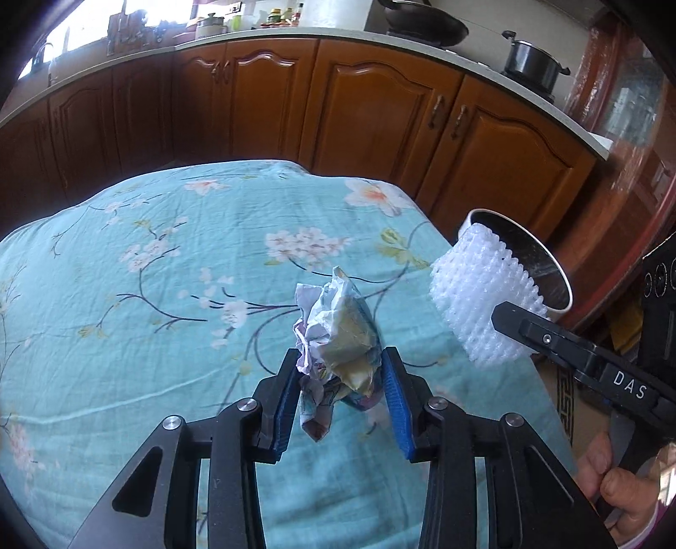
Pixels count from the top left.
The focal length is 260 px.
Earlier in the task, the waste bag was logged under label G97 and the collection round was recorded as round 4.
**What's the z-distance of pixel <490, 312> from the camera? In m, please.**
0.140m or so.

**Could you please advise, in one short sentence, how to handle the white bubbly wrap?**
Please grip it gently so that its bubbles don't get squashed.

**Depth of pixel <408, 473> minus depth of pixel <338, 339>? In m, please.**
0.026m farther.

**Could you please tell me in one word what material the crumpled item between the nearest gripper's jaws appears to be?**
Paper

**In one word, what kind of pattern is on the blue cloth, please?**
Floral

**Tell me the distance from the viewpoint to the table at pixel <127, 338>. In m, please.**
0.147m from the camera.

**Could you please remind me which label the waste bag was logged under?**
It was label G97.

